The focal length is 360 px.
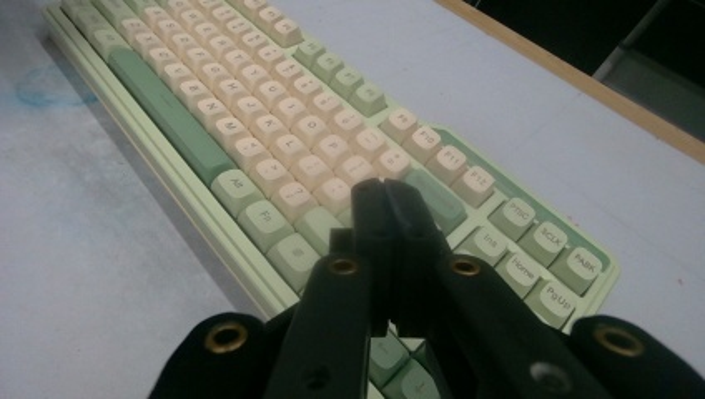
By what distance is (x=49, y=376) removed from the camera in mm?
136

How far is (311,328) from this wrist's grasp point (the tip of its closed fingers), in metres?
0.059

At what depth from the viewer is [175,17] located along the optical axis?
0.253 metres

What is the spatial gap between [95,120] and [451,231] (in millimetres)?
217

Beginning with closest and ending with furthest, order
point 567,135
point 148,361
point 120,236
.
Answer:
point 148,361 < point 120,236 < point 567,135

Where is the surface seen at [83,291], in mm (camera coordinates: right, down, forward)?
(-117, 40, 157)

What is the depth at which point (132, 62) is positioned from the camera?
0.704ft

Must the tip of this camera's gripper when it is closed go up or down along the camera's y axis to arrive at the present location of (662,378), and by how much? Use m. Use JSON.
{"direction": "down", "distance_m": 0.019}

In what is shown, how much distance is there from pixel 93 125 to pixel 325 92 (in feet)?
0.457

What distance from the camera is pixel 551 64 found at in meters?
0.426

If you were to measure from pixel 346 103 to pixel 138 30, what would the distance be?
143 millimetres

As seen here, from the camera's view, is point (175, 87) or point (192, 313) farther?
point (175, 87)

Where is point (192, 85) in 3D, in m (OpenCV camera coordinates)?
(-0.093, -0.066, 0.209)

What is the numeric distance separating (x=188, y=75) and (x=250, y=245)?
0.119 meters

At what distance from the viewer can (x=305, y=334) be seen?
0.182 ft

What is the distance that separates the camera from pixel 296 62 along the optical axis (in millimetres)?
248

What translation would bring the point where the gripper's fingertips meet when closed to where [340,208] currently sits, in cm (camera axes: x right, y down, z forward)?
(-1.5, -0.2, 6.5)

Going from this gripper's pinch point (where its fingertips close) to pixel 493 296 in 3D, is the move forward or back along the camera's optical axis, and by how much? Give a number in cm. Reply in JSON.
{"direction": "back", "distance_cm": 5.0}

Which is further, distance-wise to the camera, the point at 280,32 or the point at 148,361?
the point at 280,32

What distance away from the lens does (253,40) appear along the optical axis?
24.1 centimetres

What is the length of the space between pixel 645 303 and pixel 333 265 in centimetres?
23.8

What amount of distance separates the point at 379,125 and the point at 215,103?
3.79 inches

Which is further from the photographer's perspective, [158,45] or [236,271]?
[158,45]

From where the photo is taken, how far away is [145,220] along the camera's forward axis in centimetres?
18.3

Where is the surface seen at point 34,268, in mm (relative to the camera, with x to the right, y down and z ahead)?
(-140, 30, 158)

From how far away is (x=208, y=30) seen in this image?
0.246 metres

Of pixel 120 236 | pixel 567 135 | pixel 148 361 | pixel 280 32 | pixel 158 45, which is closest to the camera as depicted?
pixel 148 361
